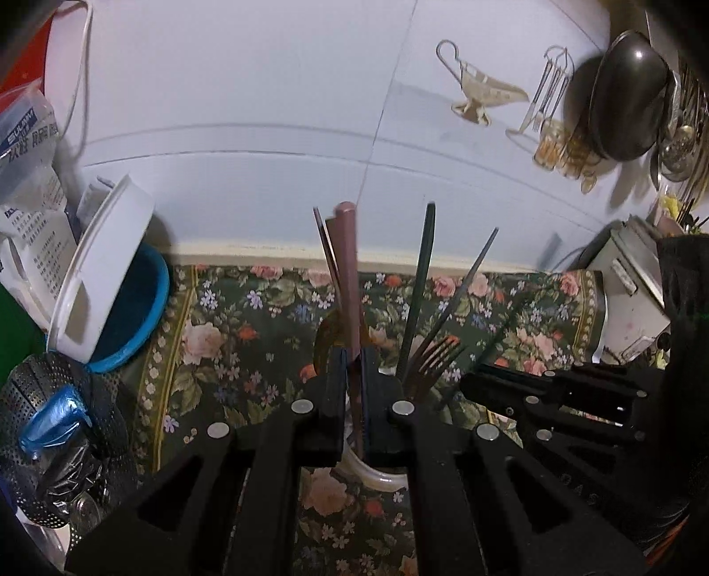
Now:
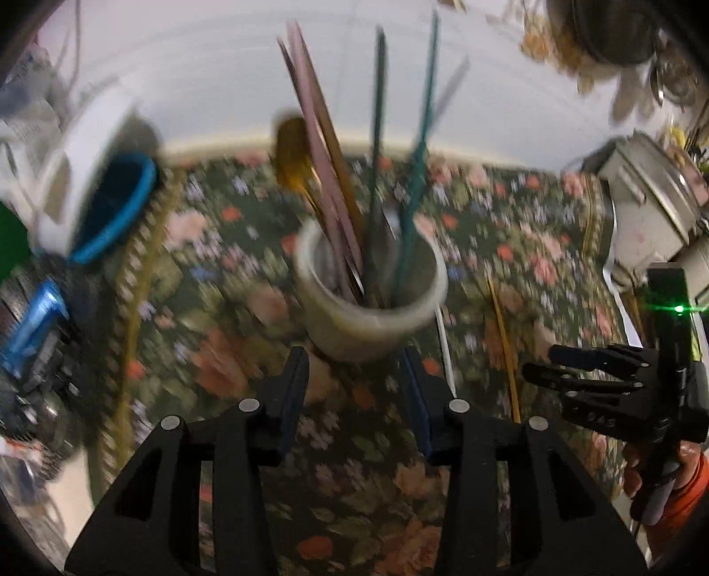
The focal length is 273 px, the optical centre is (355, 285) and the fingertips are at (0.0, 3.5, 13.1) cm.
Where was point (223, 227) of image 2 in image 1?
[239, 345]
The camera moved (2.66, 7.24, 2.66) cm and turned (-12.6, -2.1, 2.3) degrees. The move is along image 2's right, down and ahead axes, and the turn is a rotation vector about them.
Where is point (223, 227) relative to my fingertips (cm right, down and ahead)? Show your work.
Same point in image 1: (239, 345)
Lens distortion: too large to triangulate
Depth by eye ≈ 26.4 cm
Right of the camera ≈ -14.1 cm
Down from the camera ≈ -6.2 cm
Offset = (right, down, depth) - fingertips = (-14.1, -6.2, 26.4) - (0.0, 3.5, 13.1) = (-14.1, -9.7, 13.3) cm
If I closed now, would that point be between the fingertips? no
